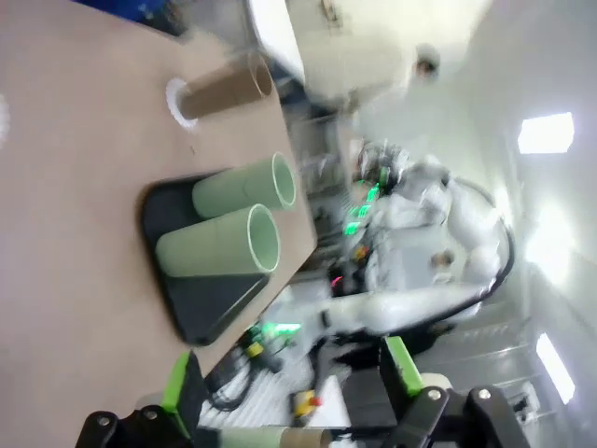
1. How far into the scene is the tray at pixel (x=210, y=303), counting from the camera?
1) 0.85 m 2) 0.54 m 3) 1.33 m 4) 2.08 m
2
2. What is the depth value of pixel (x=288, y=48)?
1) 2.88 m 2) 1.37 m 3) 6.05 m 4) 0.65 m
2
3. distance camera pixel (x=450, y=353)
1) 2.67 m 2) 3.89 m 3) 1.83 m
2
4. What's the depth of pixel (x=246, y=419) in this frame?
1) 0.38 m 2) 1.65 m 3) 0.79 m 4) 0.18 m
3
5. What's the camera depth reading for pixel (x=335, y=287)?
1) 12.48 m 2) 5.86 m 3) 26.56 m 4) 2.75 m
4
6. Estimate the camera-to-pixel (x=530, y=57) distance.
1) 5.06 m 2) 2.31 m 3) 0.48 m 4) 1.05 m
2
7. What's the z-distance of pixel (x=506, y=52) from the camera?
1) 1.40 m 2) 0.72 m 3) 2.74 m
3
